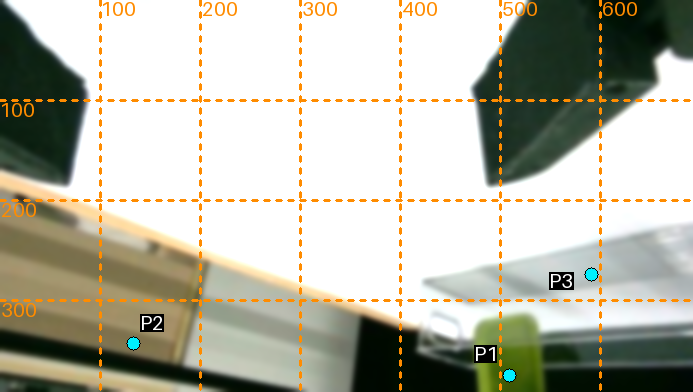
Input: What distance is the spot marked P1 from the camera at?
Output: 405 millimetres
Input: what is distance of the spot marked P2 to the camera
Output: 1284 millimetres
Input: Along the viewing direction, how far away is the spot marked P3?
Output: 360 millimetres
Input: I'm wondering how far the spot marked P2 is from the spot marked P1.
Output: 1228 millimetres
